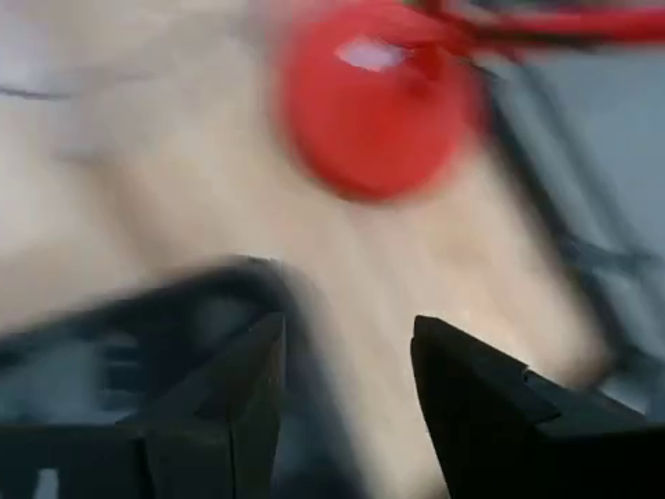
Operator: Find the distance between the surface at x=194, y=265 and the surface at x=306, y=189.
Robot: 0.090 m
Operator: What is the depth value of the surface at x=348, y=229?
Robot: 0.311 m
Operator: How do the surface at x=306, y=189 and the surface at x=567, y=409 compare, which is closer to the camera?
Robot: the surface at x=567, y=409
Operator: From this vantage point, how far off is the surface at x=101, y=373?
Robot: 0.247 m
